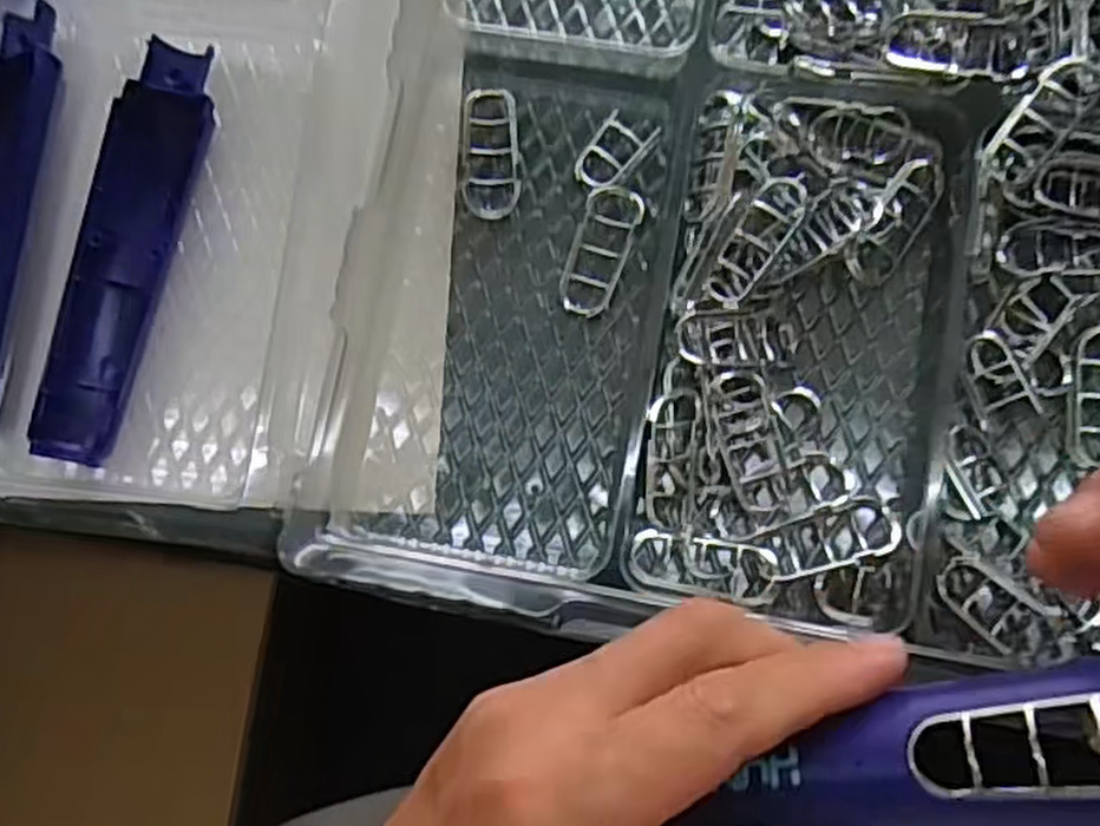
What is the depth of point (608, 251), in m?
0.34
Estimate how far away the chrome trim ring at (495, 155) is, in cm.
35.8
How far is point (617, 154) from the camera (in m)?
0.35
